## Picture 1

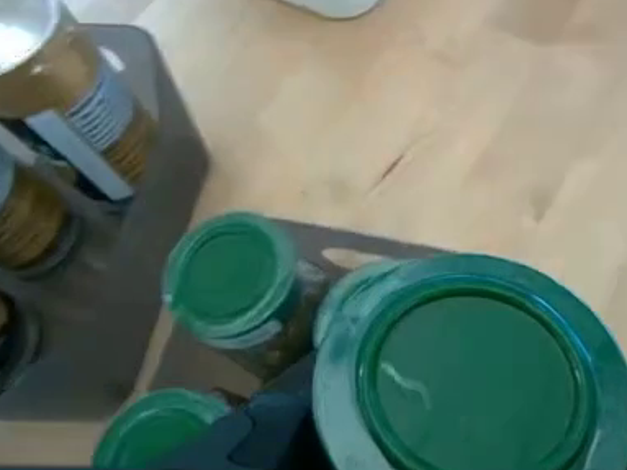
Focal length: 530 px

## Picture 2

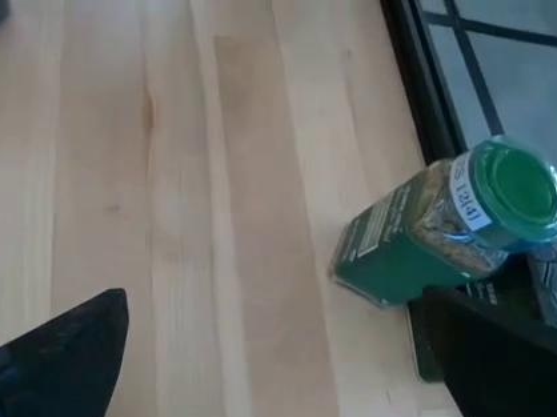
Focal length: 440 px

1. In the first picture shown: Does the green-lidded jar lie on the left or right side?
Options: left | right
right
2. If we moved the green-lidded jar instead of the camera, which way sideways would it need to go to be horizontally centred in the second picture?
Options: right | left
left
